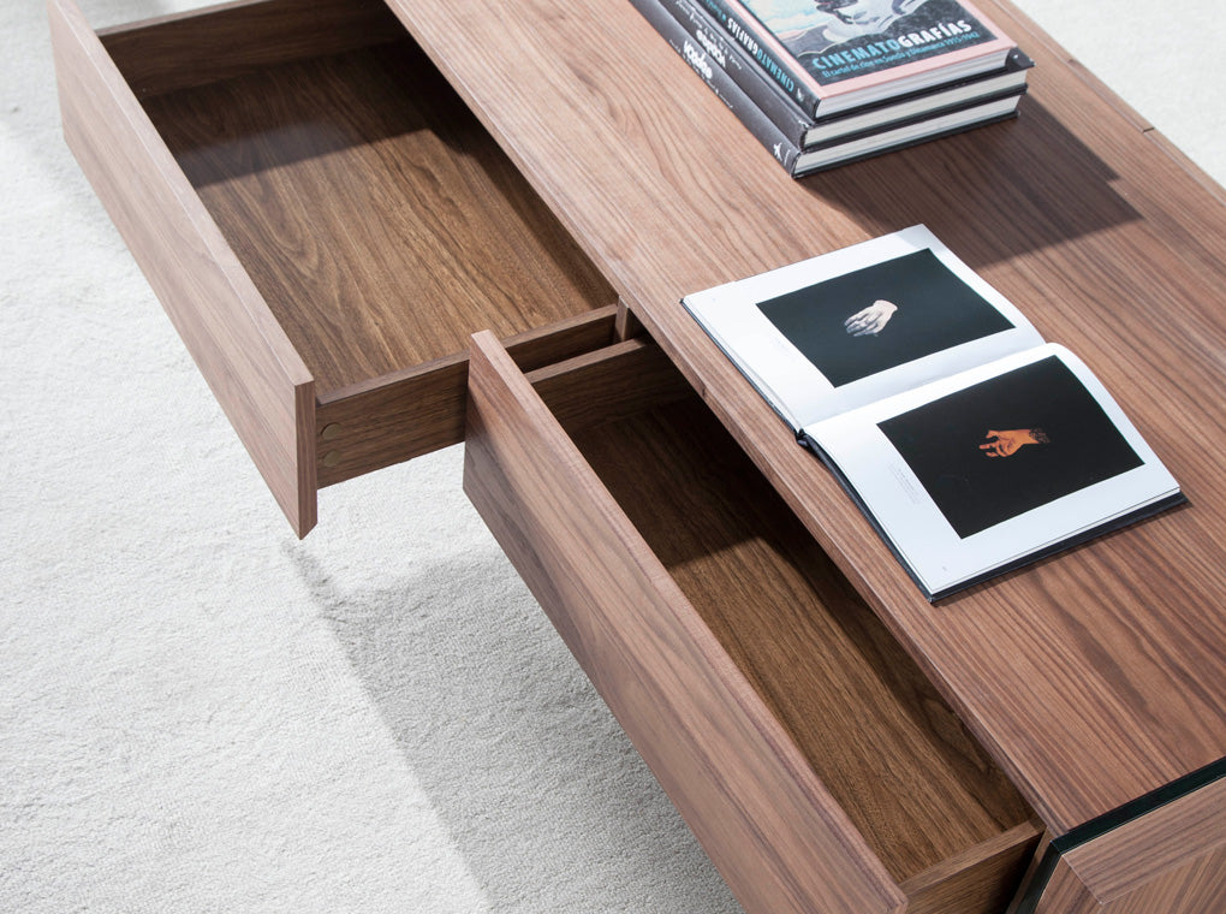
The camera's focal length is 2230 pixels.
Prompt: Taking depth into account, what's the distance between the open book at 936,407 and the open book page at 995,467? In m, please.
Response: Roughly 0.06 m

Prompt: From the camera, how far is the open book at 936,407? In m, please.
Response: Roughly 1.65 m

